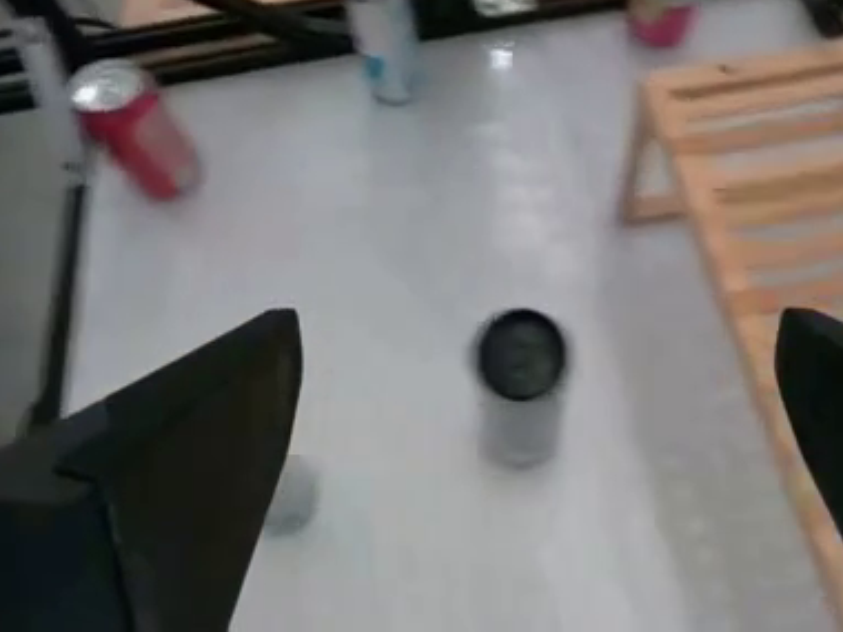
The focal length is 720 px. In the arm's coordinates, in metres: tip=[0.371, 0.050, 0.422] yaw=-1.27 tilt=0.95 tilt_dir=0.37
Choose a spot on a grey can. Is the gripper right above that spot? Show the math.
Grey can: at (524, 367)
Going straight down, the gripper lands at: (552, 626)
Offset right in the picture: about -0.009 m
Offset up in the picture: about 0.114 m
Picture right, in the arm's axes = (cos(yaw), sin(yaw)) = (cos(-1.27), sin(-1.27)) = (0.296, -0.955)
Picture up, in the arm's axes = (-sin(yaw), cos(yaw)) = (0.955, 0.296)
Move = offset right * picture right + offset up * picture up = -0.009 * (0.296, -0.955) + 0.114 * (0.955, 0.296) = (0.106, 0.042) m
Goal = tip + move = (0.371, 0.050) + (0.106, 0.042) = (0.477, 0.092) m
Length of the move = sqrt(0.106^2 + 0.042^2) = 0.114 m
Lined up (within 0.02 m)? 0.114 >= 0.02, so no
